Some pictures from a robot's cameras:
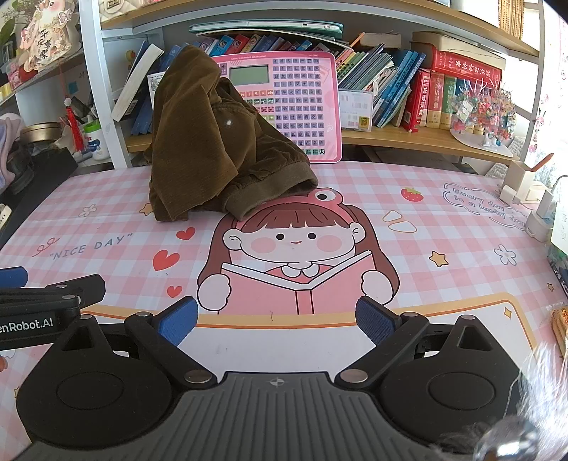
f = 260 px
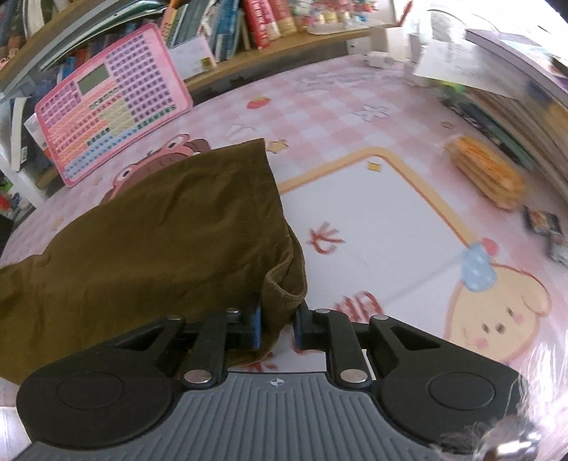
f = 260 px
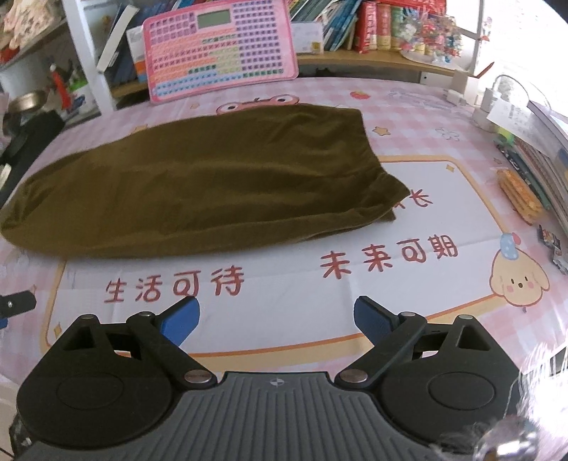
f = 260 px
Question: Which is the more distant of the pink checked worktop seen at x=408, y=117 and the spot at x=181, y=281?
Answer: The pink checked worktop seen at x=408, y=117 lies farther out.

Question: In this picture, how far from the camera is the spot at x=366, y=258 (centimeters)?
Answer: Looks like 21.2cm.

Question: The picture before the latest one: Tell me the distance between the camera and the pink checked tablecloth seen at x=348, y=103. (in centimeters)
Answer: 30.5cm.

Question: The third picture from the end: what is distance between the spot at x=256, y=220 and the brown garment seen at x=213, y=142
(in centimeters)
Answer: It's about 11.1cm.

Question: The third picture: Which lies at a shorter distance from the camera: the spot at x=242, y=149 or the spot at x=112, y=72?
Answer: Pretty sure it's the spot at x=242, y=149.

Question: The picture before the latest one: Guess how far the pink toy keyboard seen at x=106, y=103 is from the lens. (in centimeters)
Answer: That's 38.1cm.

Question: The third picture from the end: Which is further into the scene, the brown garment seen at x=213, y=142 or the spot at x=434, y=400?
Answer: That's the brown garment seen at x=213, y=142.

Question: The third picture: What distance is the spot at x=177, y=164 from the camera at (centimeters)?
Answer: 28.0cm from the camera.

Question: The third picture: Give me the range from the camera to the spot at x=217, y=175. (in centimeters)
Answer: It's about 26.2cm away.

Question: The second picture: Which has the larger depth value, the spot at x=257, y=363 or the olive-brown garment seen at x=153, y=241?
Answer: My answer is the olive-brown garment seen at x=153, y=241.

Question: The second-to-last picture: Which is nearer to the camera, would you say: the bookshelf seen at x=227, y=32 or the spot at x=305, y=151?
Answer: The spot at x=305, y=151 is the nearer one.

